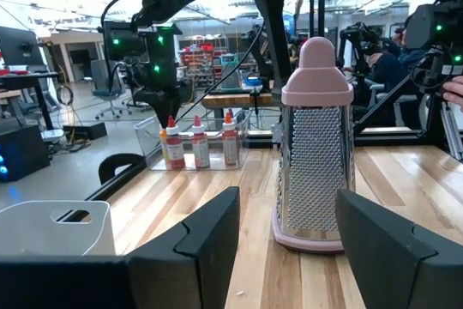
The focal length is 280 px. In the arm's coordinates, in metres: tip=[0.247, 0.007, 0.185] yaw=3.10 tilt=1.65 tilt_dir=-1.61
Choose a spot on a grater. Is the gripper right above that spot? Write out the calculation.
Grater: at (316, 162)
Going straight down, the gripper lands: below the image
Offset right in the image: about 0.048 m
Offset up in the image: about 0.211 m
Image right, in the arm's axes = (cos(yaw), sin(yaw)) = (cos(3.10), sin(3.10)) = (-0.999, 0.042)
Image up, in the arm's axes = (-sin(yaw), cos(yaw)) = (-0.042, -0.999)
Move = offset right * image right + offset up * image up = 0.048 * (-0.999, 0.042) + 0.211 * (-0.042, -0.999) = (-0.057, -0.209) m
Goal = tip + move = (0.247, 0.007) + (-0.057, -0.209) = (0.190, -0.202) m
Distance to move = sqrt((-0.057)^2 + (-0.209)^2) = 0.217 m
Lined up (within 0.02 m)? 0.217 >= 0.02, so no
